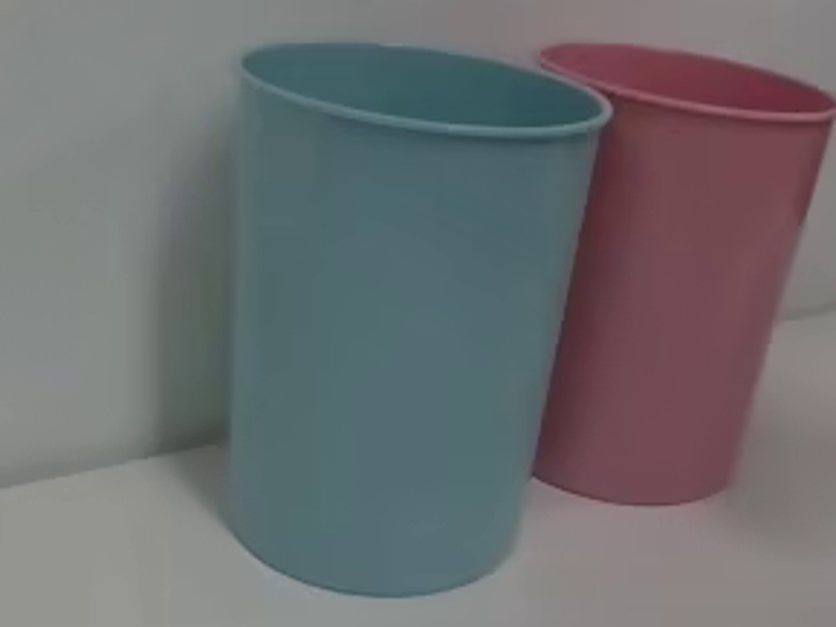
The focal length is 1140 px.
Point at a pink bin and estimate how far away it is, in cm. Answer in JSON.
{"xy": [698, 203], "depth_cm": 53.7}
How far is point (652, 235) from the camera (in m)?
0.543
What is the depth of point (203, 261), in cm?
57.1
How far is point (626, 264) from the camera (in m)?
0.552
